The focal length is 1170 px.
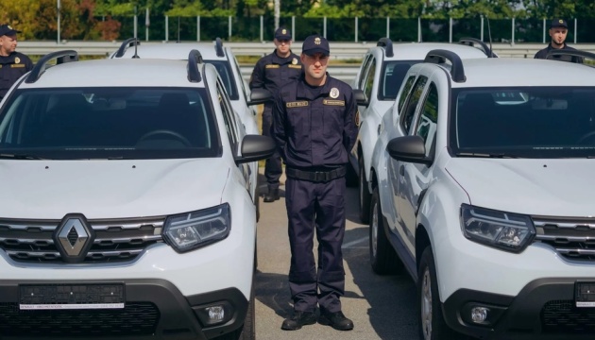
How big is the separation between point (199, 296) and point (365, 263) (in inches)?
149

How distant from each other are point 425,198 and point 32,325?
7.75ft

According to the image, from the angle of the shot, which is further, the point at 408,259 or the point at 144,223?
the point at 408,259

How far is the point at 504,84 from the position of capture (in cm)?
756

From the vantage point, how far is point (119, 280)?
5832 millimetres

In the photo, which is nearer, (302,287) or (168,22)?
(302,287)

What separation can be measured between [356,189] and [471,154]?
663 cm

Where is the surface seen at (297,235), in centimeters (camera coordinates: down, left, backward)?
(41, 0, -738)

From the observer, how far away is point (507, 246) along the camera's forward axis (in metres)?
5.97

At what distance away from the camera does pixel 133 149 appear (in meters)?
7.10

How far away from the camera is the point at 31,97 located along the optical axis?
298 inches

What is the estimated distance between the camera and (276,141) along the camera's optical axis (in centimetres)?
739

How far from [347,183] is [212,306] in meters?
7.64

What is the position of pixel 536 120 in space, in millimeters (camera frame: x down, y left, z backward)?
(-314, -1515, -7402)

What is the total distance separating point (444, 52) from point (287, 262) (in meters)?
2.43

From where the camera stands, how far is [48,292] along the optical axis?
19.1 ft

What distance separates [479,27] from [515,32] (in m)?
1.48

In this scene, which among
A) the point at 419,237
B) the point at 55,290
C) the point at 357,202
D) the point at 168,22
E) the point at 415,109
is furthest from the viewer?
the point at 168,22

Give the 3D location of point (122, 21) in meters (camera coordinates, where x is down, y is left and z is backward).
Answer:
(-6.76, 7.96, -53.12)

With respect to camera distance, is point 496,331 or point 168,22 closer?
point 496,331

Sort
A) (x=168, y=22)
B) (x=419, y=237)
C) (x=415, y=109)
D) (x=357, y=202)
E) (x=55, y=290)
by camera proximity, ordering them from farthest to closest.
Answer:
(x=168, y=22) > (x=357, y=202) > (x=415, y=109) > (x=419, y=237) > (x=55, y=290)

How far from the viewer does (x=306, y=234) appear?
739cm

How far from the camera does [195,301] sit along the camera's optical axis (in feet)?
19.4
